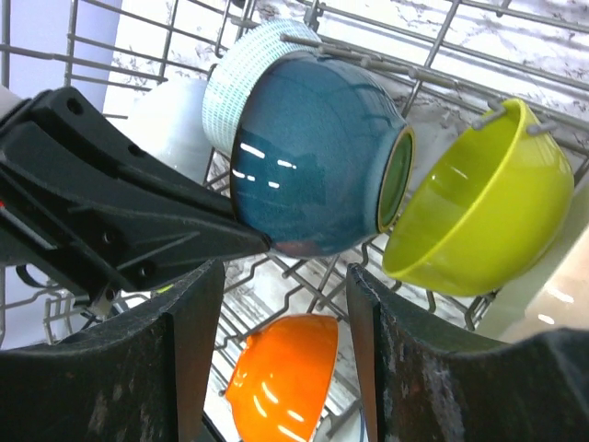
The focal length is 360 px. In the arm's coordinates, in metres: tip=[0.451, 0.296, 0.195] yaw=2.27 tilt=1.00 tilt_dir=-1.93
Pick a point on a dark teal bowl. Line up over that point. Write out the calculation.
Dark teal bowl: at (322, 156)
Spot straight below the gripper: (391, 245)
Error right in the picture ≈ 0.001 m
Error up in the picture ≈ 0.050 m
Picture right, in the arm's axes = (cos(yaw), sin(yaw)) = (cos(2.27), sin(2.27)) = (-0.644, 0.765)
Picture up, in the arm's axes = (-sin(yaw), cos(yaw)) = (-0.765, -0.644)
Move = error right × picture right + error up × picture up = 0.001 × (-0.644, 0.765) + 0.050 × (-0.765, -0.644) = (-0.039, -0.031) m
Goal = tip + move = (0.451, 0.296) + (-0.039, -0.031) = (0.412, 0.265) m
Distance to move = √((-0.039)² + (-0.031)²) = 0.050 m
Lined up to begin with (within 0.02 m)? 0.050 ≥ 0.02, so no
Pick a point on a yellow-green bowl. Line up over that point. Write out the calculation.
Yellow-green bowl: at (488, 211)
Spot straight below the gripper: (391, 245)
Error right in the picture ≈ 0.069 m
Error up in the picture ≈ 0.023 m
Picture right, in the arm's axes = (cos(yaw), sin(yaw)) = (cos(2.27), sin(2.27)) = (-0.644, 0.765)
Picture up, in the arm's axes = (-sin(yaw), cos(yaw)) = (-0.765, -0.644)
Move = error right × picture right + error up × picture up = 0.069 × (-0.644, 0.765) + 0.023 × (-0.765, -0.644) = (-0.062, 0.038) m
Goal = tip + move = (0.451, 0.296) + (-0.062, 0.038) = (0.389, 0.334) m
Distance to move = √((-0.062)² + 0.038²) = 0.073 m
Lined up to begin with (within 0.02 m)? 0.073 ≥ 0.02, so no
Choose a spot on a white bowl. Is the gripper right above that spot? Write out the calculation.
White bowl: at (259, 50)
Spot straight below the gripper: (391, 245)
Error right in the picture ≈ -0.057 m
Error up in the picture ≈ 0.121 m
Picture right, in the arm's axes = (cos(yaw), sin(yaw)) = (cos(2.27), sin(2.27)) = (-0.644, 0.765)
Picture up, in the arm's axes = (-sin(yaw), cos(yaw)) = (-0.765, -0.644)
Move = error right × picture right + error up × picture up = -0.057 × (-0.644, 0.765) + 0.121 × (-0.765, -0.644) = (-0.056, -0.122) m
Goal = tip + move = (0.451, 0.296) + (-0.056, -0.122) = (0.395, 0.174) m
Distance to move = √((-0.056)² + (-0.122)²) = 0.134 m
Lined up (within 0.02 m)? 0.134 ≥ 0.02, so no
